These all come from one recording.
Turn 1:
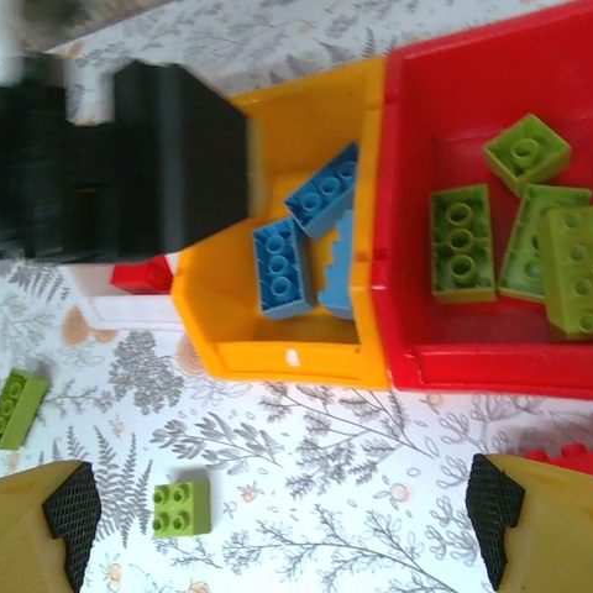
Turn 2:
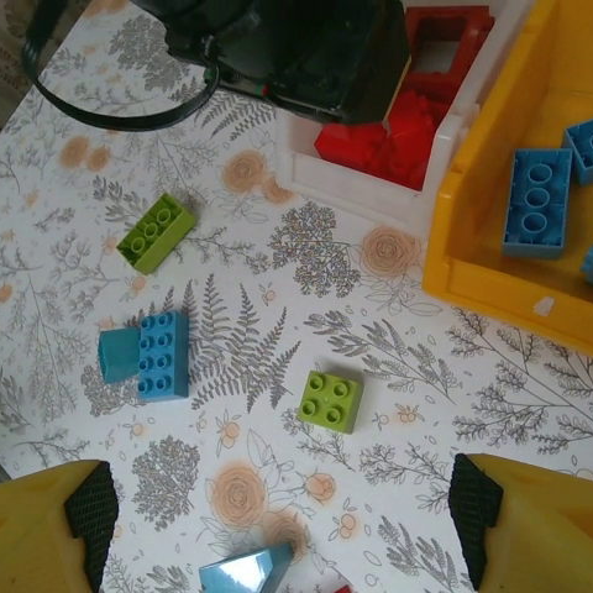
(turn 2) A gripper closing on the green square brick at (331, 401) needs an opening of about 3.5 centimetres.
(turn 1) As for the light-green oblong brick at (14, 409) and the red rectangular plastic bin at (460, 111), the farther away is the light-green oblong brick.
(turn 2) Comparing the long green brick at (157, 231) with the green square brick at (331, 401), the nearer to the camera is the green square brick.
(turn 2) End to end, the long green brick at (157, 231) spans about 6.4 centimetres.
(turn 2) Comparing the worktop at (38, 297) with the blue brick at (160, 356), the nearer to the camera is the blue brick.
